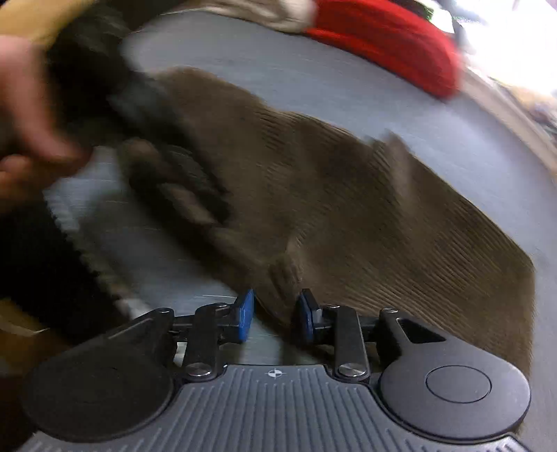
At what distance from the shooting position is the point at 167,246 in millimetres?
259

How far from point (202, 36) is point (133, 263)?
2.927 feet

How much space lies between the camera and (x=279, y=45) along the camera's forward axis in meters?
0.736

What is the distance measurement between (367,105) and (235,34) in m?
0.618

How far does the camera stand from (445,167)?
0.445 m

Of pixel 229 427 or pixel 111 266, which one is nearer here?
pixel 229 427

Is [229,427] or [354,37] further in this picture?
[354,37]

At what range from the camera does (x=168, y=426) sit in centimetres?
3.8

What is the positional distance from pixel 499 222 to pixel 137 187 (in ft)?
2.010

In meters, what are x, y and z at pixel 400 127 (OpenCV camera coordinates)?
(0.270, -0.227, 0.503)

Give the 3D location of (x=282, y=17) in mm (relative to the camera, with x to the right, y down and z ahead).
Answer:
(22, -814, 763)

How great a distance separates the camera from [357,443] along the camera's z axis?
0.118 feet

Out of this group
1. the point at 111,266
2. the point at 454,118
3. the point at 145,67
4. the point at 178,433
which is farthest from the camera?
the point at 454,118

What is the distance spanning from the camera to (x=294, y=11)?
73.5 cm

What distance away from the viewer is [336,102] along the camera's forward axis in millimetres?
511

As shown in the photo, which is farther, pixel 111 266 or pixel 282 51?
pixel 282 51

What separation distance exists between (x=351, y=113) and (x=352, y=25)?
21.32 inches

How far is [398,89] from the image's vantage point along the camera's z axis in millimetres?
668

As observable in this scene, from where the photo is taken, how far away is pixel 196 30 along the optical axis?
794mm

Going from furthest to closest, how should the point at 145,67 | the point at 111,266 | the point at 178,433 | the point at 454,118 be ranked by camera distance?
the point at 454,118, the point at 145,67, the point at 111,266, the point at 178,433

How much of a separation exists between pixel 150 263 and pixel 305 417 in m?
0.242

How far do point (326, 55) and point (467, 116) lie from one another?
1.829 feet

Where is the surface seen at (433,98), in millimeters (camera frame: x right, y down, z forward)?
(540, -458, 711)
